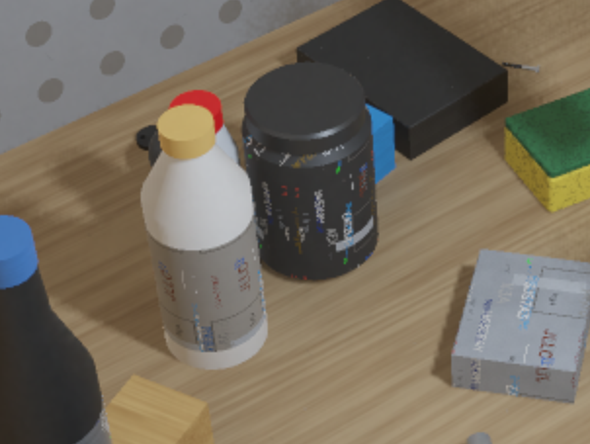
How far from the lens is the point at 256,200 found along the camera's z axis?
1.115 meters

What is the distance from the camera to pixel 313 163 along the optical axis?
1.073 meters

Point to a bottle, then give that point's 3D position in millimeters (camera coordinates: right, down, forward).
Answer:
(43,423), at (-119, 95, 891)

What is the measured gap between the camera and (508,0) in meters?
1.336

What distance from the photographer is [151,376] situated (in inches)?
43.13

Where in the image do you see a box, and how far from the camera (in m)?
(413, 73), 1.238 m

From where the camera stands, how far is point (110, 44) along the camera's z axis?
1.472 metres
